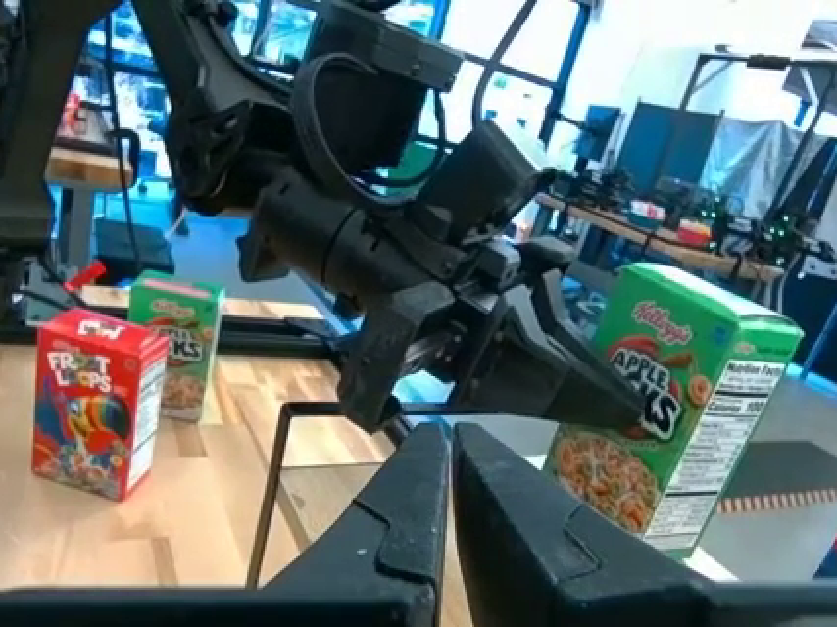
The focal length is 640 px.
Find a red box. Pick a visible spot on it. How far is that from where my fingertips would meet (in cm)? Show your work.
Where the fingertips would meet: pixel (462, 458), depth ~ 10.9 cm
Red box: pixel (100, 353), depth ~ 42.2 cm
Forward = object depth - fingertip depth = 42.2 - 10.9 = 31.3 cm
Right of the fingertips ~ -20.8 cm
Down from the fingertips ~ -1.6 cm
Total distance = sqrt(forward**2 + right**2 + down**2) = sqrt(31.3**2 + (-20.8)**2 + (-1.6)**2) = 37.6 cm
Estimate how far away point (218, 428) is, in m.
0.586
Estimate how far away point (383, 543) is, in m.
0.066
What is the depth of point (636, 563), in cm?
6.2
